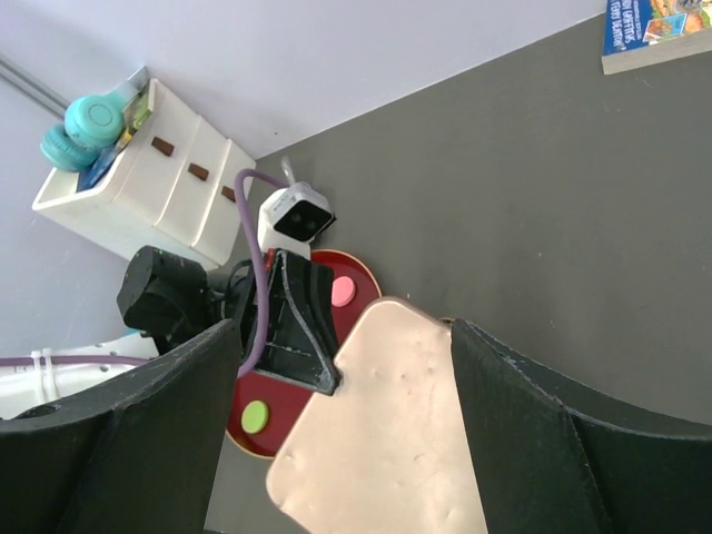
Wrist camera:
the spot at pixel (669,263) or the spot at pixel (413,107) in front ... spot at pixel (669,263)
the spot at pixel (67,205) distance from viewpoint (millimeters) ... 710
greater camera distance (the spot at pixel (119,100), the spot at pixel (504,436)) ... spot at pixel (119,100)
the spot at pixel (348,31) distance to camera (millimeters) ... 687
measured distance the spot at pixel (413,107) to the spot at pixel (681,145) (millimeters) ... 409
